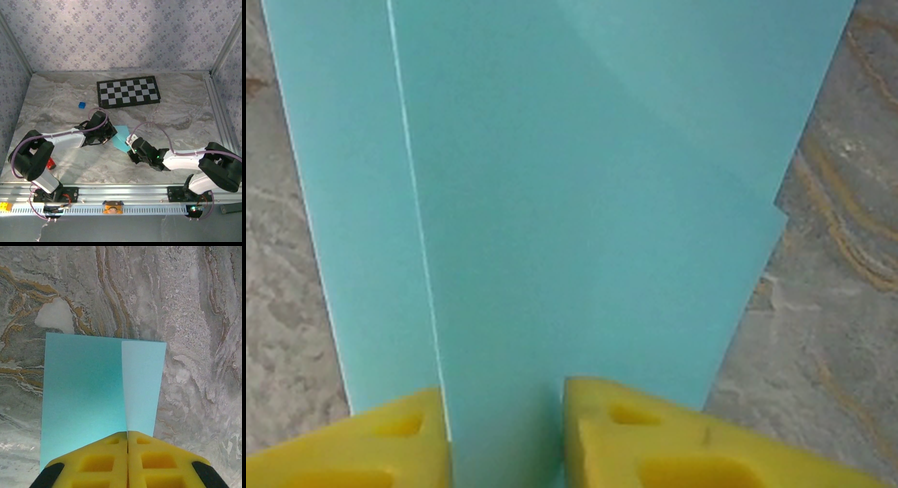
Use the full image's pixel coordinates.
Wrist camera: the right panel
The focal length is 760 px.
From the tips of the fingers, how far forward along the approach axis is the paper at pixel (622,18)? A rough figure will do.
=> 5 cm
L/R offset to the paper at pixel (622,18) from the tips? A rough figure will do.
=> 2 cm to the right
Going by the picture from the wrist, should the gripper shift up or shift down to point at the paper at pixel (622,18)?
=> up
